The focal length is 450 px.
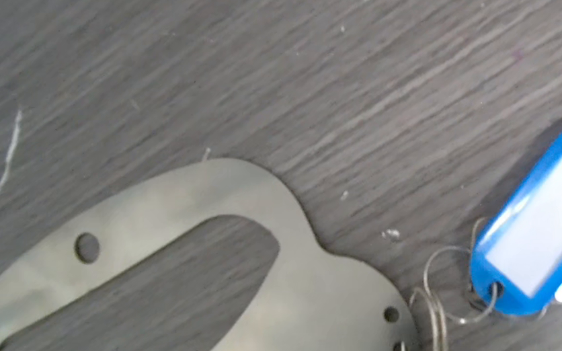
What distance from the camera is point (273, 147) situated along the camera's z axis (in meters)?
0.12

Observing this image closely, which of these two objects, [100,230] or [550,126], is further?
[100,230]

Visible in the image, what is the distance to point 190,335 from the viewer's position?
0.14 meters

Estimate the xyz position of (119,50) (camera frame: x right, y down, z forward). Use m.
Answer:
(-0.041, -0.032, 0.143)

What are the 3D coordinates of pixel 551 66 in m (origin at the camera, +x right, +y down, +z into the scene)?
(0.063, -0.024, 0.093)

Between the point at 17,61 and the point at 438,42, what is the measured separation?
121 mm

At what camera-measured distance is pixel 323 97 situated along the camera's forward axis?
118 mm

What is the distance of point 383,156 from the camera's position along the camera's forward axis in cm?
11.1

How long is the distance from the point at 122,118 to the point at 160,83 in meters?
0.01

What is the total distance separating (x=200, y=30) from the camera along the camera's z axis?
0.13 metres

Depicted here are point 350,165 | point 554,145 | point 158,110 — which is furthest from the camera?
point 158,110

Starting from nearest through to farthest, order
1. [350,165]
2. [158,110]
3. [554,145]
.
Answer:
[554,145] < [350,165] < [158,110]

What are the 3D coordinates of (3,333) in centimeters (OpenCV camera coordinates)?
(-7.8, 4.4, 16.4)

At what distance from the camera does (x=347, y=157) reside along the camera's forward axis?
0.12 meters

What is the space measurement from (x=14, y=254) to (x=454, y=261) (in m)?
0.13

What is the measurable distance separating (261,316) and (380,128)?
0.06 metres

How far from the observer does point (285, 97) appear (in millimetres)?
122

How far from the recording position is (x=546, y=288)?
0.09m

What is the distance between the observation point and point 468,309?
0.340 ft

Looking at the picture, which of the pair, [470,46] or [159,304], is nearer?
[470,46]

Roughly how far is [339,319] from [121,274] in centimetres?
6.5

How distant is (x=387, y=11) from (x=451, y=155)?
37mm

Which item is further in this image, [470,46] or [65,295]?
[65,295]
